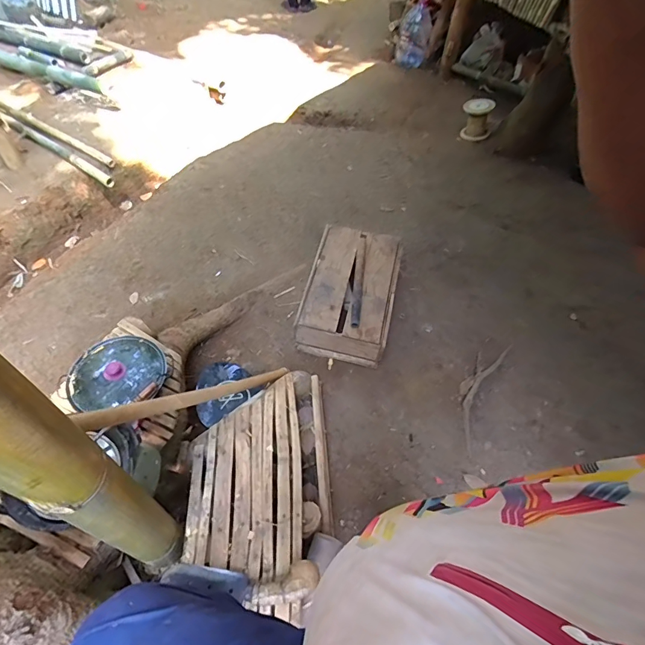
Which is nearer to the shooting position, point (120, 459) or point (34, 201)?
point (120, 459)

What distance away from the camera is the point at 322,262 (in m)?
1.682

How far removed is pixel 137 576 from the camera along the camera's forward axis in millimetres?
1033

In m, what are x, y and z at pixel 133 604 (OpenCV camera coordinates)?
(-0.221, 0.330, 0.468)

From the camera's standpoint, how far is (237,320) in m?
1.670

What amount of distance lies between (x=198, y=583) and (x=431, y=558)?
91.8cm

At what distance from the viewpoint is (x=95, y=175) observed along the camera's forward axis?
2.391 meters

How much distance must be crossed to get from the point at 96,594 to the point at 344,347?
40.69 inches

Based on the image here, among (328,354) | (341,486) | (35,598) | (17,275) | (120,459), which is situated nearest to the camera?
(35,598)

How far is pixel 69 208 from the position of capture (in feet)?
7.730

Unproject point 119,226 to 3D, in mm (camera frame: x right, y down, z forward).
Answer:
(-1095, -519, 2158)

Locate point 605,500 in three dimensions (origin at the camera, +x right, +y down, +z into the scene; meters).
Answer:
(0.160, 0.100, 0.226)

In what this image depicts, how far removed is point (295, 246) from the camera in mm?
2066

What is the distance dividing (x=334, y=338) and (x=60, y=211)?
6.182 feet

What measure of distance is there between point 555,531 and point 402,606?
0.317 ft

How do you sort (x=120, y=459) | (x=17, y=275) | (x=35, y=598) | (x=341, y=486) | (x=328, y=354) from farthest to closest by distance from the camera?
(x=17, y=275), (x=328, y=354), (x=341, y=486), (x=120, y=459), (x=35, y=598)

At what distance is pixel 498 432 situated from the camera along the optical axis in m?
1.487

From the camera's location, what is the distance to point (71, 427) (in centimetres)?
54.9

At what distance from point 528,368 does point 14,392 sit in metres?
1.669

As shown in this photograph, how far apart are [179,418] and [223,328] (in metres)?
0.523

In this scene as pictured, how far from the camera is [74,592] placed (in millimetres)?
881

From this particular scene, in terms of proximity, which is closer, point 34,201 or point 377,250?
point 377,250

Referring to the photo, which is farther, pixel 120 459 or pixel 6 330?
pixel 6 330
